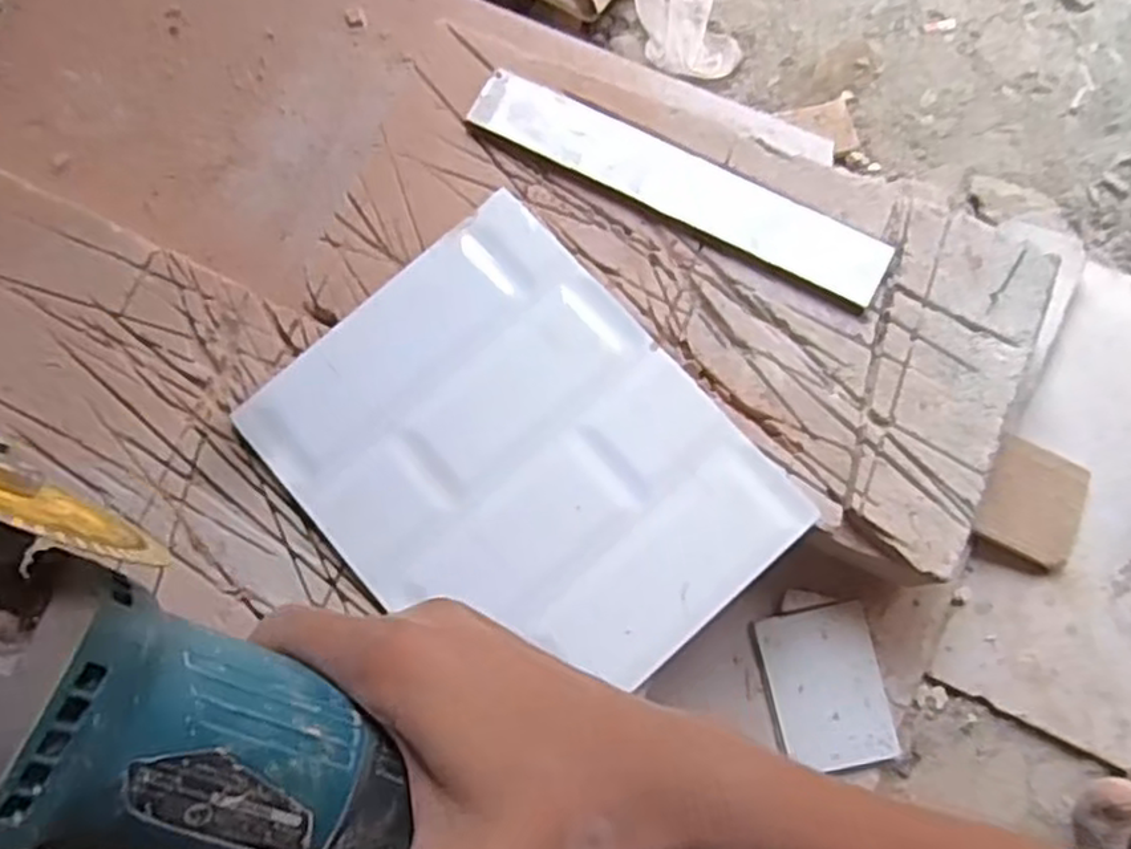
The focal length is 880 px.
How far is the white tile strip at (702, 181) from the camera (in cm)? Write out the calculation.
Edges: (479, 89), (883, 280)
Actual size: about 25.1 cm
Size in pixels = sqrt((883 - 479)^2 + (280 - 89)^2) = 447 px
Depth = focal length * actual size / size in pixels = 880 * 25.1 / 447 = 49.4 cm
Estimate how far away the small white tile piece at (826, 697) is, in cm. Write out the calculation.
Edges: (805, 608), (846, 771)
Actual size: about 9.6 cm
Size in pixels = sqrt((846 - 805)^2 + (771 - 608)^2) = 168 px
Depth = focal length * actual size / size in pixels = 880 * 9.6 / 168 = 50.3 cm
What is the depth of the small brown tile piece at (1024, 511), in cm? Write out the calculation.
Edges: (1053, 452), (1014, 557)
Actual size: about 6.6 cm
Size in pixels = sqrt((1053 - 1014)^2 + (557 - 452)^2) = 112 px
Depth = focal length * actual size / size in pixels = 880 * 6.6 / 112 = 51.9 cm
